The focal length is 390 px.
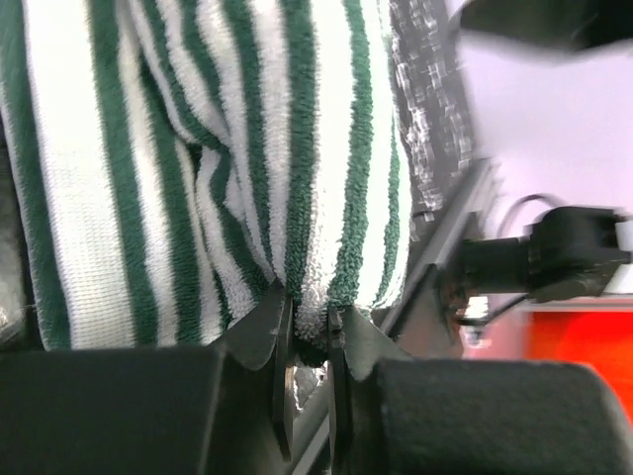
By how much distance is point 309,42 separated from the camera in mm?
112

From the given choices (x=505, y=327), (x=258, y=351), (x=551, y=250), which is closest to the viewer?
(x=258, y=351)

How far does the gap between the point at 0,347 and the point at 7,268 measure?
0.023 metres

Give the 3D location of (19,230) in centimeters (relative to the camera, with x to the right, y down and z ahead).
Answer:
(-9.1, -0.3, 11.6)

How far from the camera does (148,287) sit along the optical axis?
0.439 ft

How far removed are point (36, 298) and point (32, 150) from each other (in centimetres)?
4.5

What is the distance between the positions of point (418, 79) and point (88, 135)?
37.4 centimetres

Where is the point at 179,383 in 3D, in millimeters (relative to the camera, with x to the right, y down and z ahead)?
(-13, 13, 36)

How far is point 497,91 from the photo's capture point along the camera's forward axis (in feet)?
2.055

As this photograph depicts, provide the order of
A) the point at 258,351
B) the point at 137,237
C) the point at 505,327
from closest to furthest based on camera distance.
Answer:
1. the point at 258,351
2. the point at 137,237
3. the point at 505,327

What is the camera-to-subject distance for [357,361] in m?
0.074

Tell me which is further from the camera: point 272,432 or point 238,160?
point 238,160

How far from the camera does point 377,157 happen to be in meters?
0.121

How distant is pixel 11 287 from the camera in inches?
4.45

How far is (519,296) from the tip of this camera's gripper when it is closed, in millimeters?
349

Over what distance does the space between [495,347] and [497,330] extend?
30mm

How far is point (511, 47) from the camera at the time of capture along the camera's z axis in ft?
0.691

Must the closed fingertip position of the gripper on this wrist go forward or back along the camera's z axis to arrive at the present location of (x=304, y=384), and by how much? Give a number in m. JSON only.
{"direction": "forward", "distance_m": 0.065}

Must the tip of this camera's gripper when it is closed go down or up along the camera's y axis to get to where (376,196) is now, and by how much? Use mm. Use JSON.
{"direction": "up", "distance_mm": 33}

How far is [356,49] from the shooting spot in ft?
0.386

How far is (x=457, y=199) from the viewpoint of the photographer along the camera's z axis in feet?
1.609

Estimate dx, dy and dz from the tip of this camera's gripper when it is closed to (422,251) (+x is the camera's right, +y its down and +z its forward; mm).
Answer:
(106, -9, 233)

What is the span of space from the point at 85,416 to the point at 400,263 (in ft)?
0.356

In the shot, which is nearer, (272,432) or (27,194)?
(272,432)

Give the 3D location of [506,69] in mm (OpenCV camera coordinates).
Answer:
(300, -272, 605)

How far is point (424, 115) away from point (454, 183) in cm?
10.8

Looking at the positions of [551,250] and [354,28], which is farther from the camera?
[551,250]
